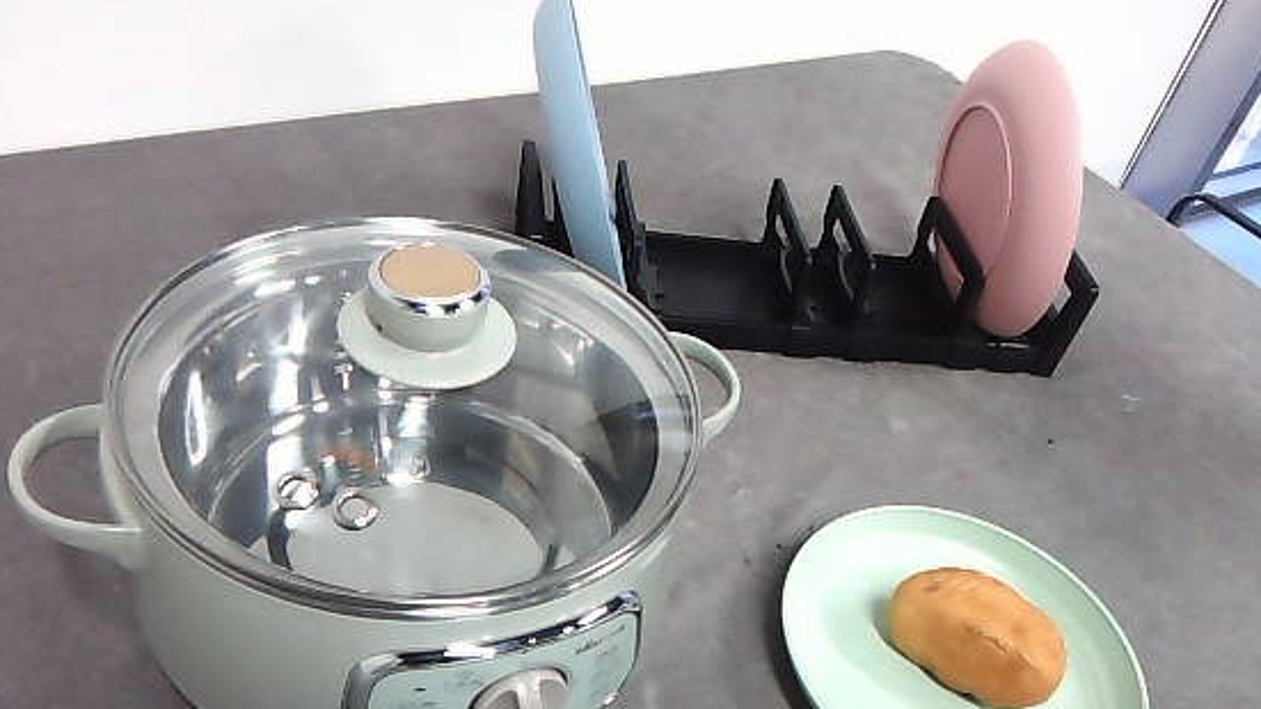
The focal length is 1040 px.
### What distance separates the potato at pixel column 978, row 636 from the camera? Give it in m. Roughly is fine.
0.53

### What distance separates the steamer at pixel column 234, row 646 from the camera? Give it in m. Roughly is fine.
0.39

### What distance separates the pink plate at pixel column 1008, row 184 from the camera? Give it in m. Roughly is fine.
0.68

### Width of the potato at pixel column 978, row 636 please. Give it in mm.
63

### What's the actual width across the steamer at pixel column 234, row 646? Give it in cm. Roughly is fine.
26

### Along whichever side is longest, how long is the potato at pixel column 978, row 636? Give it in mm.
95

